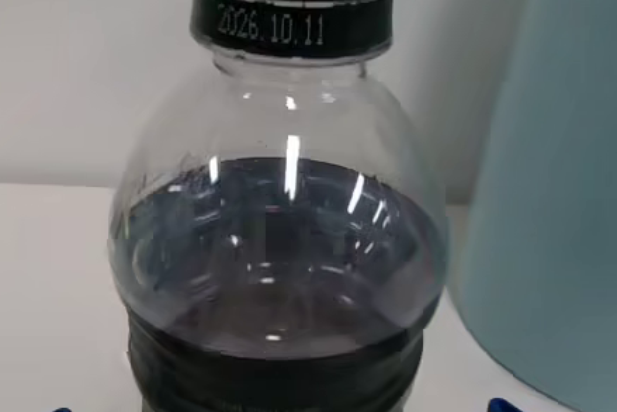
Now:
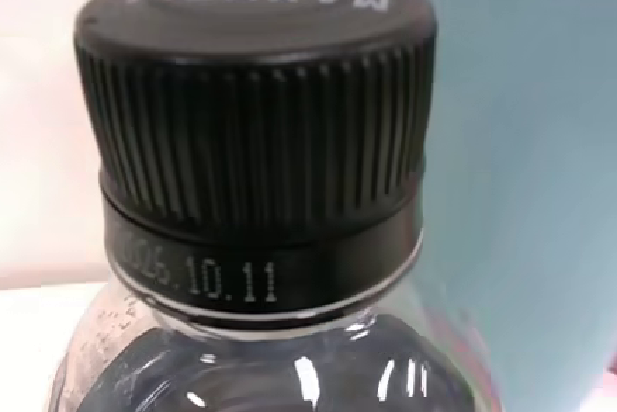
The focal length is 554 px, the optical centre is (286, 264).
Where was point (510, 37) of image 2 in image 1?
out of view
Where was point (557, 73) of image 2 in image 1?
out of view
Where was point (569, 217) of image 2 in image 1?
out of view
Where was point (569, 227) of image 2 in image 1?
out of view
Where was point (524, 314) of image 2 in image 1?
out of view
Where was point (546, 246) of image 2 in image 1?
out of view
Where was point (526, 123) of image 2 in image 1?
out of view
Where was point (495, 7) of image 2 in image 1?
out of view
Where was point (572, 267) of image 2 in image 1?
out of view
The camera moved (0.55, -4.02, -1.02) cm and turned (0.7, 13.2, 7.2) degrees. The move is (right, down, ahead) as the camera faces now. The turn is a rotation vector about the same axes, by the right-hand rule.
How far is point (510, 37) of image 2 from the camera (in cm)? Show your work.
Match in image 1: out of view, so can't triangulate
Depth ≈ 15.1 cm
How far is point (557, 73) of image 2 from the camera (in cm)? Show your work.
Match in image 1: out of view, so can't triangulate
Depth ≈ 15.1 cm
